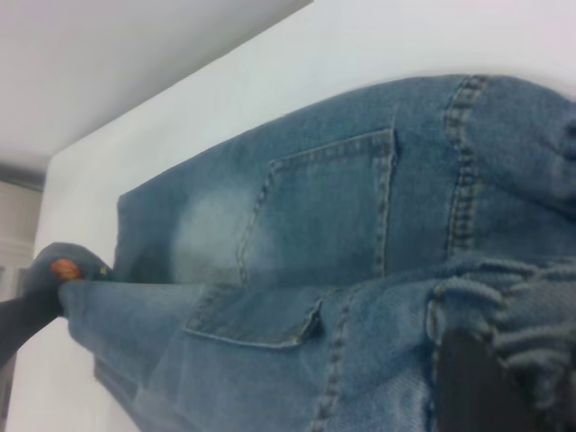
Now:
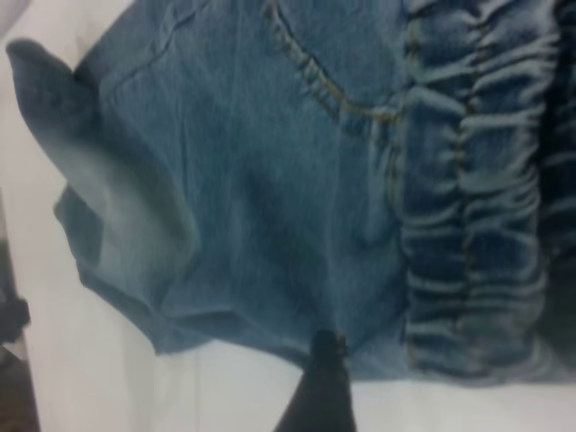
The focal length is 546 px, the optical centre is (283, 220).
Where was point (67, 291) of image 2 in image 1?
[73, 383]
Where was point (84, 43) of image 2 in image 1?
[161, 161]
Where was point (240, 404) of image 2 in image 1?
out of view
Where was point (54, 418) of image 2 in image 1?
out of view
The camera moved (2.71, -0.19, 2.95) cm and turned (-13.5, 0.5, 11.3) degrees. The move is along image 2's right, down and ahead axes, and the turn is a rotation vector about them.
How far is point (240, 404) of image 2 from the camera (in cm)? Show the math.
In image 1: out of view, so can't triangulate
Depth by eye ≈ 37.3 cm
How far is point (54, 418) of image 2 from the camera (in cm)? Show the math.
In image 1: out of view, so can't triangulate
Depth by eye ≈ 77.2 cm
